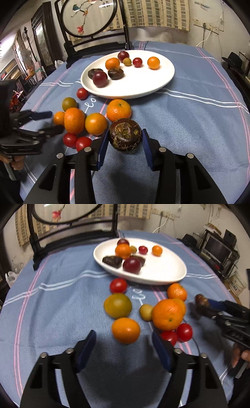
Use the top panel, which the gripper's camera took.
[INFO] line length the green stem scar at [119, 104] to the white oval plate at [156, 81]: 12.0cm
[INFO] depth of the green stem scar at [119, 104]: 15.7cm
[INFO] the spot at pixel [150, 107] camera distance: 18.1cm
[INFO] depth separation the spot at pixel [141, 150] to the spot at pixel [130, 52]: 18.9cm
[INFO] sensor-to-spot at pixel [63, 96] distance: 25.0cm
[INFO] the white oval plate at [156, 81] z distance from camera: 22.0cm
[INFO] which nearer the spot at pixel [48, 148] vs the spot at pixel [71, 86]: The spot at pixel [48, 148]
